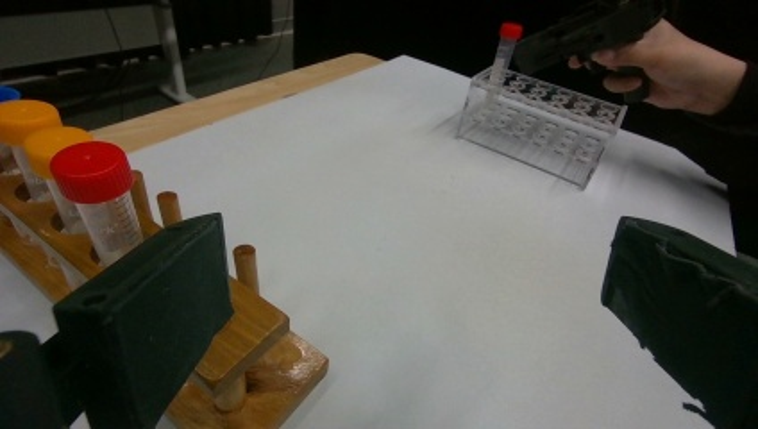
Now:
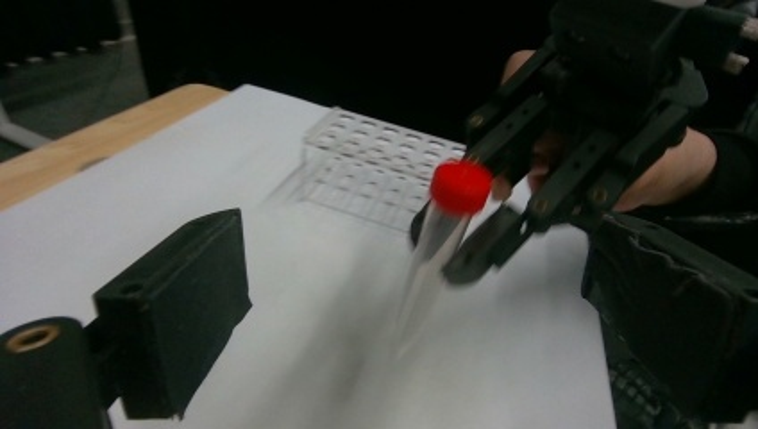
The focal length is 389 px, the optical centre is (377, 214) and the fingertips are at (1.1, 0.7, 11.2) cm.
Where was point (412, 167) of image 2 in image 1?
[562, 115]
